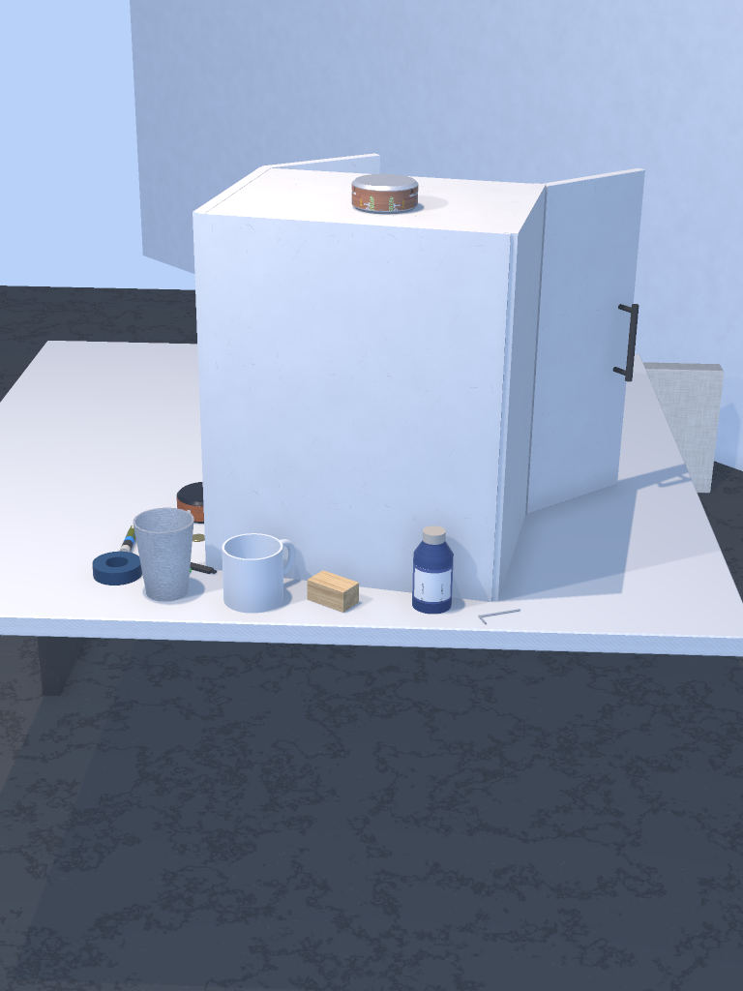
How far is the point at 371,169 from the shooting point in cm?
219.8

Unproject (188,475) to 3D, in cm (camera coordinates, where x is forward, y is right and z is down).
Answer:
(233.9, -29.4, -3.2)

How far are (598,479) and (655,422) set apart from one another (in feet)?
1.124

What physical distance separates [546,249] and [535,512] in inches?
16.21

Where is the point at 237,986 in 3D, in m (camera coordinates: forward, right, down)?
(2.555, -0.235, 0.861)

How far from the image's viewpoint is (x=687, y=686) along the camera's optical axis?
3.490 meters

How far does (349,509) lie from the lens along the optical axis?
76.86 inches

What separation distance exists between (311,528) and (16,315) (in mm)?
4473

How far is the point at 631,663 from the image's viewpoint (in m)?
3.587

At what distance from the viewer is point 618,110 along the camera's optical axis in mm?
4701

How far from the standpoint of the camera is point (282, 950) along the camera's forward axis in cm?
263.9

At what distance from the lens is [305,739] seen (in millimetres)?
3262

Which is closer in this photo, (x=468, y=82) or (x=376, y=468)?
(x=376, y=468)

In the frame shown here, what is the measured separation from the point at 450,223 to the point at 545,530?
0.556 m

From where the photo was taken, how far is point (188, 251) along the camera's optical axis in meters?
6.768

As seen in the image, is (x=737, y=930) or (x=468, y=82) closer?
(x=737, y=930)

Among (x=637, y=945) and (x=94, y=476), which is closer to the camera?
(x=94, y=476)
